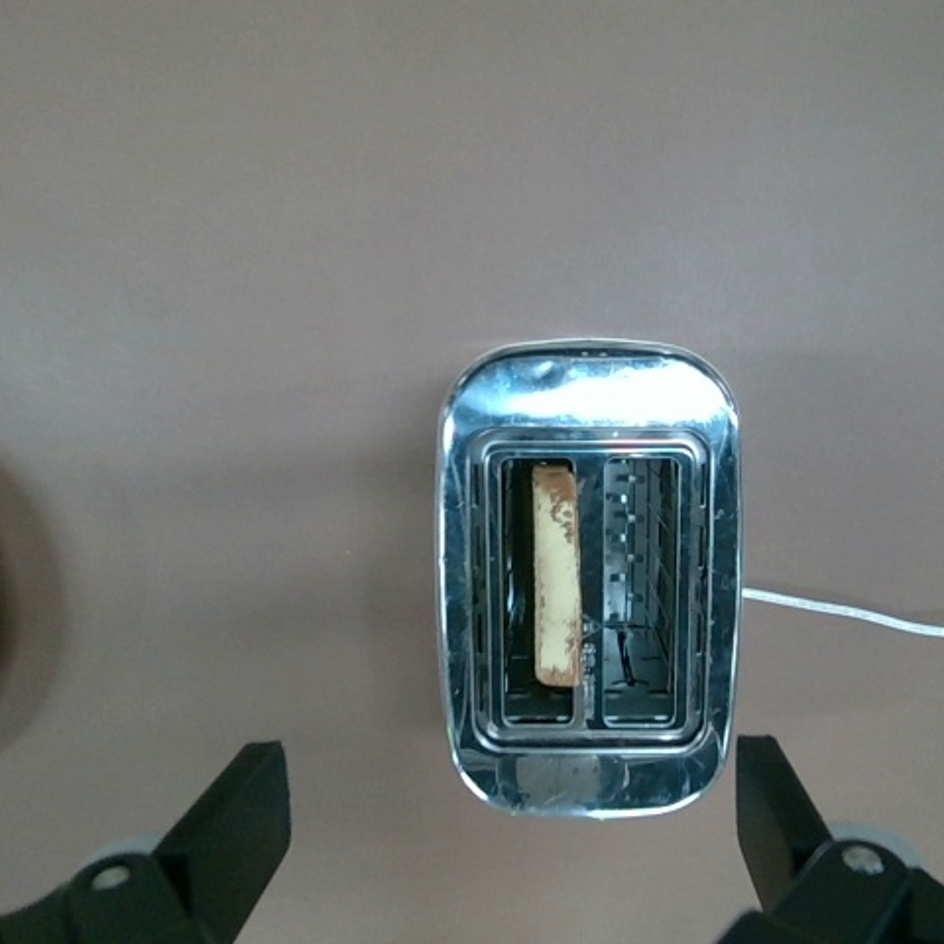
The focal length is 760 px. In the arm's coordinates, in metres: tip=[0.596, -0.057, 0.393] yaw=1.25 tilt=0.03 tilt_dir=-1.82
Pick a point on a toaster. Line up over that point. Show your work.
Toaster: pixel (589, 571)
Spot straight below the gripper: (547, 555)
Gap right in the image ~ 0.020 m
Gap up in the image ~ -0.016 m
Image right, in the arm's axes = (cos(yaw), sin(yaw)) = (cos(1.25), sin(1.25)) = (0.315, 0.949)
Image up, in the arm's axes = (-sin(yaw), cos(yaw)) = (-0.949, 0.315)
Move = gap right * image right + gap up * image up = 0.020 * (0.315, 0.949) + (-0.016) * (-0.949, 0.315) = (0.021, 0.014) m
Target = tip + move = (0.596, -0.057) + (0.021, 0.014) = (0.617, -0.043) m
Length of the move = sqrt(0.021**2 + 0.014**2) = 0.025 m
Lined up already (within 0.02 m)? 0.025 >= 0.02, so no
